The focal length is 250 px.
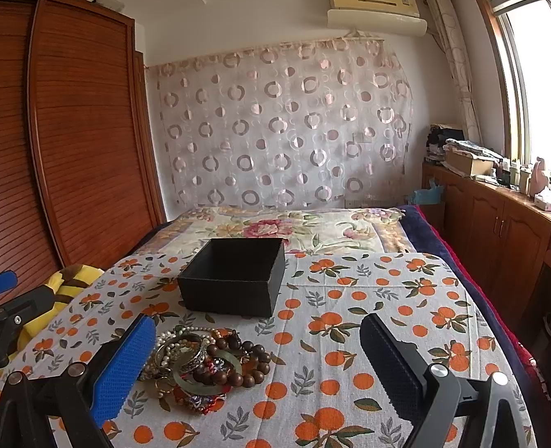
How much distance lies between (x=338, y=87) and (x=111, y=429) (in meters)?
2.29

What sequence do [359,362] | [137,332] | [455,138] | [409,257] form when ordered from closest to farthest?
[137,332] < [359,362] < [409,257] < [455,138]

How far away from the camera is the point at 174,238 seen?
1.18 meters

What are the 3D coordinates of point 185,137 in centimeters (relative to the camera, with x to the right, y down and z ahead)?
(-81.4, -81.7, 215.2)

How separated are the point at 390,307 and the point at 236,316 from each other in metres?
0.21

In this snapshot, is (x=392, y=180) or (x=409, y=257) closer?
(x=409, y=257)

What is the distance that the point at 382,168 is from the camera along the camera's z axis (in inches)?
79.93

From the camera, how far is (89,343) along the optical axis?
10.08 inches

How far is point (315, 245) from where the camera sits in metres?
1.10

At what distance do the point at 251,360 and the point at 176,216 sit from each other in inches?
94.56

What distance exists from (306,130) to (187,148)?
3.557 feet

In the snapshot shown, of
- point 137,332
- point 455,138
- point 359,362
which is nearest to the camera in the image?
point 137,332

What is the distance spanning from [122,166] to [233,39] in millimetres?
1580

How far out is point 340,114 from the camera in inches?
76.60

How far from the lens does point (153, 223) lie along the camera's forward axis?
4.617ft

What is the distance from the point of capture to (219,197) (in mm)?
2328

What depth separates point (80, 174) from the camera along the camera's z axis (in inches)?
32.73

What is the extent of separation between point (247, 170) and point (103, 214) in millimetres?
1405

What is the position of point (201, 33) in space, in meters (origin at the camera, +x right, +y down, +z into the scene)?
(-0.642, -1.802, 1.793)

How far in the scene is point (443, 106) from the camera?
174.7 cm

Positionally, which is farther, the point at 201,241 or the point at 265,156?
the point at 265,156

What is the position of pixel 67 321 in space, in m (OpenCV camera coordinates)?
(-0.348, 0.157, 0.294)
